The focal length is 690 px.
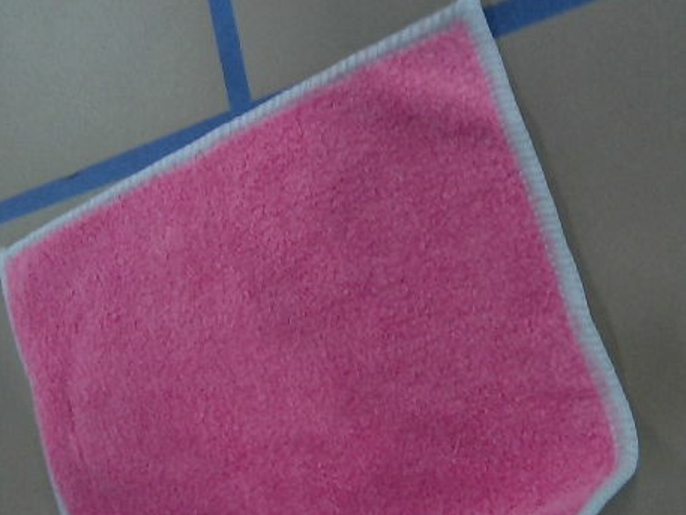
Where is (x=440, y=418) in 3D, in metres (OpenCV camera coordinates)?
(0.031, 0.051, 0.221)

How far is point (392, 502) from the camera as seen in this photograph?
0.231 metres

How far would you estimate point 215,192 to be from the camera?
0.264 m

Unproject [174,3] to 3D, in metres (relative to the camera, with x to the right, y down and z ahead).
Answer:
(-0.066, -0.100, 0.275)

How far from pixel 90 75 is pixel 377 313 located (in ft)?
0.547

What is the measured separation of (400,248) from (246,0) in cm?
11.1

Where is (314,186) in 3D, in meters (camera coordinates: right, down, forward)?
(-0.010, -0.025, 0.243)

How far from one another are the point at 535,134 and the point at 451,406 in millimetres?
89

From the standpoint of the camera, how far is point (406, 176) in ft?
0.740

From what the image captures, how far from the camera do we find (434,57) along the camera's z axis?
0.721ft

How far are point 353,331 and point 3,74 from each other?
0.703 ft

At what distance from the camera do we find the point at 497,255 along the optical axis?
21.1 centimetres

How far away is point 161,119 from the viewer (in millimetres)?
281

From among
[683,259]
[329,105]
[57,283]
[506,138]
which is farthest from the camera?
[57,283]

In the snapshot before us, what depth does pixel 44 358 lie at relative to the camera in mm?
315

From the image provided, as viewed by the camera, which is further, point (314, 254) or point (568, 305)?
point (314, 254)

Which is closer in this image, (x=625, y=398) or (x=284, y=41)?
(x=625, y=398)

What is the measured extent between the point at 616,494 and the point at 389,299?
0.090m

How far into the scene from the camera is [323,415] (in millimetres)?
243

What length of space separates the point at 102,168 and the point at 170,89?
0.158 ft

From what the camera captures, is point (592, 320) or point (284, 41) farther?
point (284, 41)

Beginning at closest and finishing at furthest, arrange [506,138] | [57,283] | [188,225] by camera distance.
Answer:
[506,138], [188,225], [57,283]

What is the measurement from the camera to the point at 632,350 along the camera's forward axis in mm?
194
